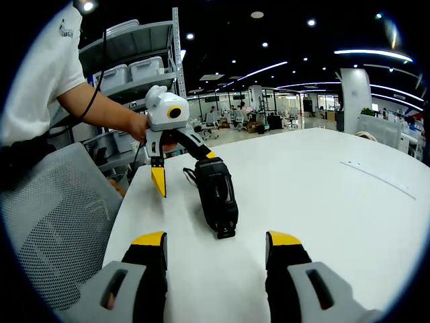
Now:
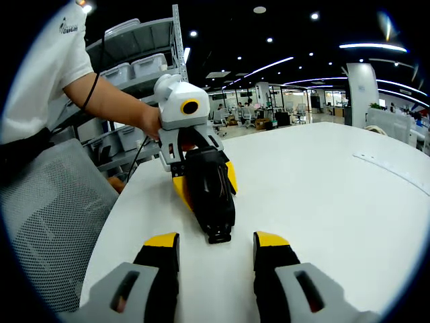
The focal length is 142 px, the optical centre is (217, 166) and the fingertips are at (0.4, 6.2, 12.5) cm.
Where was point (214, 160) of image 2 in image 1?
[221, 171]
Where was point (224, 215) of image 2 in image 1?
[230, 215]
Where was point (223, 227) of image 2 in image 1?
[228, 225]
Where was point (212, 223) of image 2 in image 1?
[218, 221]
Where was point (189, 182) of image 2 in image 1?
[200, 188]
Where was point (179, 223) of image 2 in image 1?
[186, 221]
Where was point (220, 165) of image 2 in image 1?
[226, 175]
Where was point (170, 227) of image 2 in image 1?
[177, 225]
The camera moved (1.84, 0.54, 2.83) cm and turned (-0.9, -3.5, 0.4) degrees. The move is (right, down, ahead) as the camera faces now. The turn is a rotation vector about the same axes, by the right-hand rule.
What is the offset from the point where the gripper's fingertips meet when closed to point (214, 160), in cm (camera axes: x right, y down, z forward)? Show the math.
Match in image 1: (221, 171)
Lens distortion: small
Without the rotation = (221, 171) rotated by (0.9, 3.5, -0.4) degrees = (230, 169)
Shift in x = 230 - 214 = 16 px
Pixels from centre = 230 - 217 = 13 px
Depth = (focal length * move right - pixels from centre * move ahead) / shift = (142 * 1.84 - 13 * 2.83) / 16 = (261.28 - 36.79) / 16 = 224.49 / 16 = 14.0 cm
Right of the camera = (x - centre x) * depth / focal length = (214 - 217) * 14.0 / 142 = -0.3 cm
Down from the camera = (y - centre y) * depth / focal length = (160 - 166) * 14.0 / 142 = -0.6 cm
Offset = (right, down, depth) - fingertips = (-0.3, -0.6, 14.0) - (0.4, 6.2, 12.5) = (-0.7, -6.8, 1.5) cm
Would closing now pinch that exact spot? no
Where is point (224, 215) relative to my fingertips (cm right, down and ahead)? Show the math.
Match in image 1: (230, 215)
Lens distortion: small
Without the rotation = (230, 215) rotated by (0.9, 3.5, -0.4) degrees = (239, 213)
Shift in x = 239 - 224 = 15 px
Pixels from centre = 239 - 217 = 22 px
Depth = (focal length * move right - pixels from centre * move ahead) / shift = (142 * 1.84 - 22 * 2.83) / 15 = (261.28 - 62.26) / 15 = 199.02 / 15 = 13.3 cm
Right of the camera ~ 0.7 cm
Down from the camera ~ 4.8 cm
Offset = (right, down, depth) - fingertips = (0.7, 4.8, 13.3) - (0.4, 6.2, 12.5) = (0.3, -1.4, 0.8) cm
Would closing now pinch that exact spot? maybe
